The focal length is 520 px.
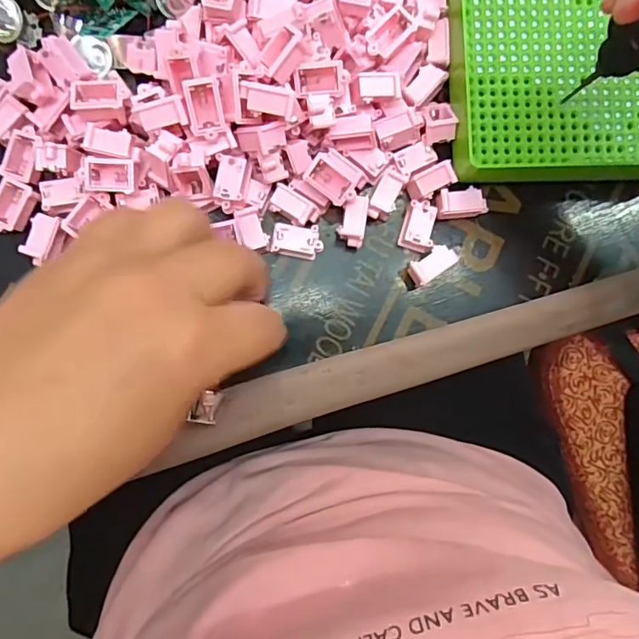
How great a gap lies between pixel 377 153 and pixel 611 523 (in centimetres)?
53.7

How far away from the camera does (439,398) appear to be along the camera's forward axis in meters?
0.532

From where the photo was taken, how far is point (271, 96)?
0.886ft

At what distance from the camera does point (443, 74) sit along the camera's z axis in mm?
309

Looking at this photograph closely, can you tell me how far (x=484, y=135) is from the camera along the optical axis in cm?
31.5

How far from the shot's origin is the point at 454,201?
30.7 cm

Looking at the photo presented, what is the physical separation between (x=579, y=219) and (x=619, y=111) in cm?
6.8

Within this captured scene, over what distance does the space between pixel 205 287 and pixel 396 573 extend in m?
0.149

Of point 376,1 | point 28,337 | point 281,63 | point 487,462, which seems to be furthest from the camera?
point 487,462

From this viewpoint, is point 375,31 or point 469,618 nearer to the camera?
point 469,618

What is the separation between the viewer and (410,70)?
0.311 m

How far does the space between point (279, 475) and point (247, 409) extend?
0.082 meters

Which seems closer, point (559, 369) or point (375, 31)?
point (375, 31)

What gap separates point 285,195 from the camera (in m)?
0.300

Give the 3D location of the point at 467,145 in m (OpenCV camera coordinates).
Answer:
(0.088, -0.103, 0.310)

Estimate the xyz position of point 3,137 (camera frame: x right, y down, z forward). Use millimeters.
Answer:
(-176, -102, 291)

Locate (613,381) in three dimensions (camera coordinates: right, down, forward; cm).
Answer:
(33.9, 7.2, 60.3)

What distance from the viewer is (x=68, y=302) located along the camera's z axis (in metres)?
0.184

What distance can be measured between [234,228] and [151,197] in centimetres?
5.0

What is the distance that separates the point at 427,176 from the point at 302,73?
0.297 feet

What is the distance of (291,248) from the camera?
304mm

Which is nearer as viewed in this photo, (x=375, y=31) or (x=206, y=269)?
(x=206, y=269)

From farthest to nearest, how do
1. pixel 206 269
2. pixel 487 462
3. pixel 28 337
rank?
1. pixel 487 462
2. pixel 206 269
3. pixel 28 337
